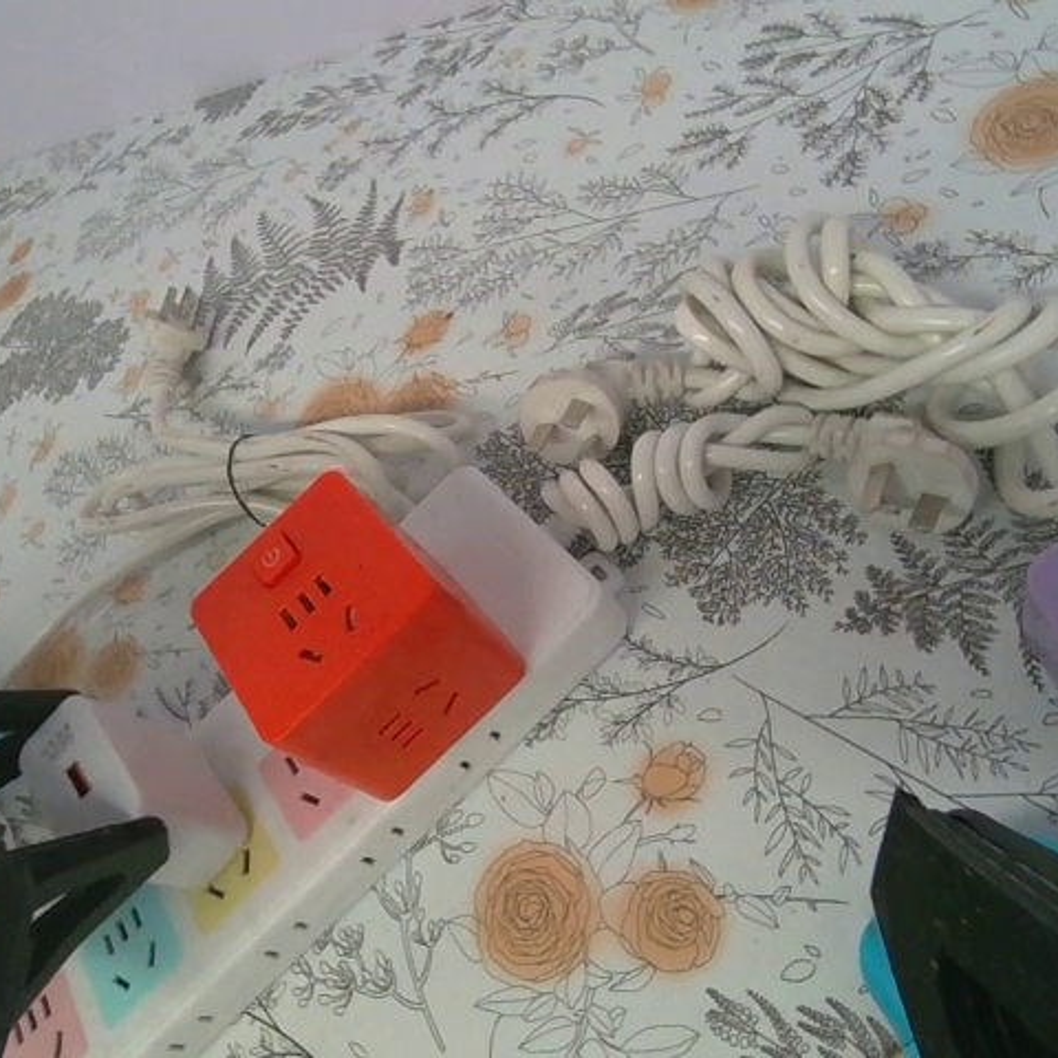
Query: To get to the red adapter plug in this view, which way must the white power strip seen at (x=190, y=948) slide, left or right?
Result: Right.
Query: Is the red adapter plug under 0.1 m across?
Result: Yes.
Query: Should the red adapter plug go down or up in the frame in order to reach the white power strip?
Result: Down.
